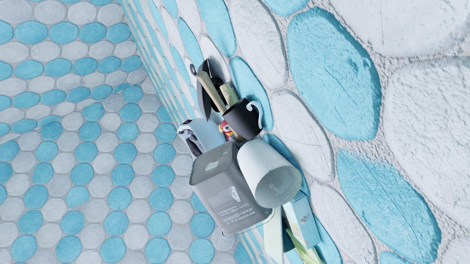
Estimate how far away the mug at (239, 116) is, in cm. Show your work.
Opposite edges: (232, 105), (259, 133)
True span ≈ 10.7 cm
Span in the image = sqrt((259 - 232)^2 + (133 - 105)^2) = 39 px
Focal length ≈ 340 px
Distance from the camera = focal length * true span / span in the image = 340 * 10.7 / 39 = 93.3 cm
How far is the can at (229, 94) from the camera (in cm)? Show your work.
Opposite edges: (224, 83), (234, 104)
True span ≈ 6.9 cm
Span in the image = sqrt((234 - 224)^2 + (104 - 83)^2) = 23 px
Distance from the camera = focal length * true span / span in the image = 340 * 6.9 / 23 = 102.0 cm
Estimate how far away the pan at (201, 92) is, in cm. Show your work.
Opposite edges: (205, 60), (206, 120)
True span ≈ 19.3 cm
Span in the image = sqrt((206 - 205)^2 + (120 - 60)^2) = 60 px
Distance from the camera = focal length * true span / span in the image = 340 * 19.3 / 60 = 109.4 cm
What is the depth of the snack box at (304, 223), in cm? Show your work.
Opposite edges: (293, 198), (311, 248)
True span ≈ 14.9 cm
Span in the image = sqrt((311 - 293)^2 + (248 - 198)^2) = 53 px
Distance from the camera = focal length * true span / span in the image = 340 * 14.9 / 53 = 95.6 cm
